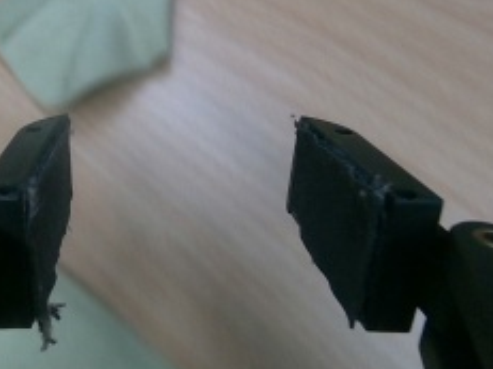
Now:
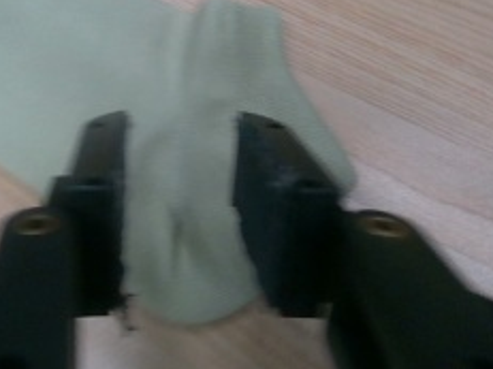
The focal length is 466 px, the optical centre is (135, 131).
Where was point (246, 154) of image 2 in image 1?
on the gripper
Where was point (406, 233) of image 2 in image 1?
on the gripper
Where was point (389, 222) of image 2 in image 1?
on the gripper
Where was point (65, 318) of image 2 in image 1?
on the gripper
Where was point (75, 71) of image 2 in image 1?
hidden
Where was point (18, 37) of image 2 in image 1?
hidden
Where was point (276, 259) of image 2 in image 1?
on the gripper
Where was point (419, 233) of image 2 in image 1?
on the gripper
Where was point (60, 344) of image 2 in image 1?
on the gripper
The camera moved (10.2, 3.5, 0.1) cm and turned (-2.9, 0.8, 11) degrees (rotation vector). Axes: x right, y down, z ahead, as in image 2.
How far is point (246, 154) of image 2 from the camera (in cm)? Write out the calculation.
In image 1: it moves with the camera, so can't triangulate
Depth ≈ 9.2 cm
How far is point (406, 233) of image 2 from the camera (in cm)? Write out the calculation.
In image 1: it moves with the camera, so can't triangulate
Depth ≈ 6.8 cm
